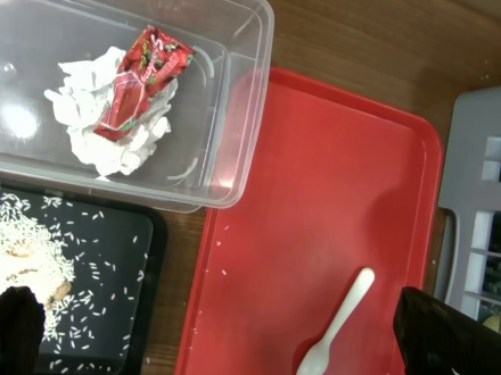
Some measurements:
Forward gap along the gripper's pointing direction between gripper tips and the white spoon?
21.5 cm
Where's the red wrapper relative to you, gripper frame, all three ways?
6.1 cm to the left, 1.4 cm up and 30.5 cm forward
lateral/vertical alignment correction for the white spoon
11.2 cm to the right and 30.6 cm down
